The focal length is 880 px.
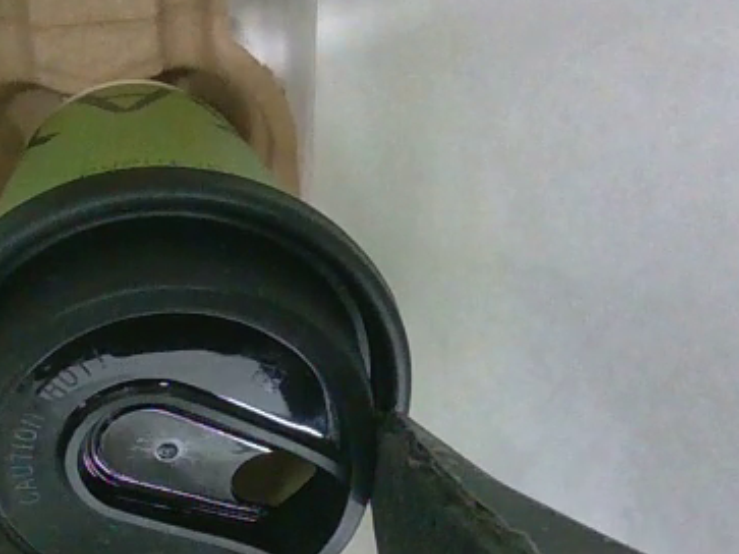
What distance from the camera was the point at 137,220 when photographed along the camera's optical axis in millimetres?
132

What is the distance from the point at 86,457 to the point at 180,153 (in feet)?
0.179

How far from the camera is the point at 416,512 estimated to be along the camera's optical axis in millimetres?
117

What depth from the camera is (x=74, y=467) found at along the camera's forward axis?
0.134m

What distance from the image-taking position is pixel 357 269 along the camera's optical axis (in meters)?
0.143

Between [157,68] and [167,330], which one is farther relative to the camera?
[157,68]

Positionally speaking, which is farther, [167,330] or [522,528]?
[167,330]

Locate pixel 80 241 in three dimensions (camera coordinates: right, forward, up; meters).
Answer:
(-0.044, 0.130, 0.006)

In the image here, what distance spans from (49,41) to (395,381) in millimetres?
125

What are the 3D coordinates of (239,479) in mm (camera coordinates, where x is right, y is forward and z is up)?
(-22, 147, -34)

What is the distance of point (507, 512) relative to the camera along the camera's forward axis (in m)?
0.102

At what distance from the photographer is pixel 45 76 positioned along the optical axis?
209mm

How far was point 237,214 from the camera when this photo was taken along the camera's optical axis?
0.135 metres

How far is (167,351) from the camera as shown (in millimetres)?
130

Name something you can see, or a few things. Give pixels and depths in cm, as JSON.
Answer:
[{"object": "takeout coffee", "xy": [167, 351], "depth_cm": 13.0}]

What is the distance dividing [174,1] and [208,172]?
0.093 m

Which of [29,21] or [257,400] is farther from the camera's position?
[29,21]

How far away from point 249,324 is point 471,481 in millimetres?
39
